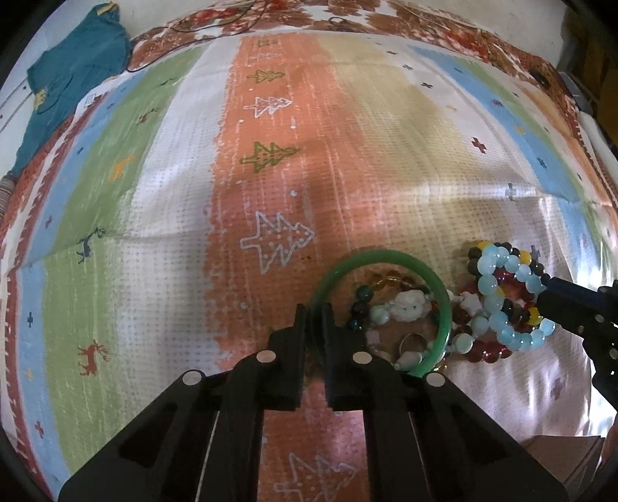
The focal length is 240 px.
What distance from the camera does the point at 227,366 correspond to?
0.101m

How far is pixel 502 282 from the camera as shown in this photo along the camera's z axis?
11.5cm

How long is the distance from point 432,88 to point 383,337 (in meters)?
0.286

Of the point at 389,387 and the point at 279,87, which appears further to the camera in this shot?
the point at 279,87

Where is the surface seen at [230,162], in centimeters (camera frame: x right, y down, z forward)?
(-5.8, -6.5, 15.1)

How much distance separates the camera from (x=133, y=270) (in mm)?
115

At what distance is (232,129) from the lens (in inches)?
6.48

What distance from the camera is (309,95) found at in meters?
0.186

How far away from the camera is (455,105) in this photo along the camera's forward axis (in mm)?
196

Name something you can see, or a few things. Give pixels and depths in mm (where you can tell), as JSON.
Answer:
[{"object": "striped cloth", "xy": [270, 173], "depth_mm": 147}, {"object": "green bangle", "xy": [438, 288]}, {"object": "teal garment", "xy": [69, 89]}, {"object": "light blue bead bracelet", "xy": [491, 293]}, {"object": "white-and-dark bead bracelet", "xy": [406, 309]}]

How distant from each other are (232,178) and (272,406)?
13.5 centimetres

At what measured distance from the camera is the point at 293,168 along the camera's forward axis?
149mm

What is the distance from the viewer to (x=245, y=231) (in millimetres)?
132

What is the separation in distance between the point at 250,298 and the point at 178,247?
55 mm

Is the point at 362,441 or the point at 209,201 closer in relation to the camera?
the point at 362,441

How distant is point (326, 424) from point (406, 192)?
143 millimetres

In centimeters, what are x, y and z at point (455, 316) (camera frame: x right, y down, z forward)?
(7.7, 3.3, 10.8)

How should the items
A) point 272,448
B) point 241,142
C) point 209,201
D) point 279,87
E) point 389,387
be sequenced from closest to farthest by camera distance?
point 389,387
point 272,448
point 209,201
point 241,142
point 279,87
